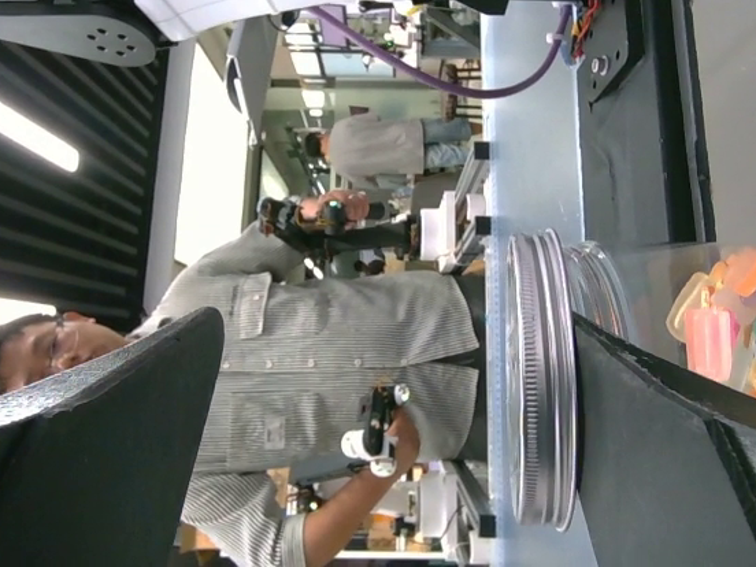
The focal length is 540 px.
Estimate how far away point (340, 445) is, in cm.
101.0
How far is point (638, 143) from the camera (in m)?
0.330
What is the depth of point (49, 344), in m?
0.908
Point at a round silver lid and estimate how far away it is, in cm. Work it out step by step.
Position in the image: (543, 389)
Endpoints: (542, 234), (542, 523)
Size in the image = 523 - 234 = 289 px
Physical size: about 7.2 cm
Distance from the camera = focal length * physical size / size in the image = 540 * 7.2 / 289 = 13.5 cm
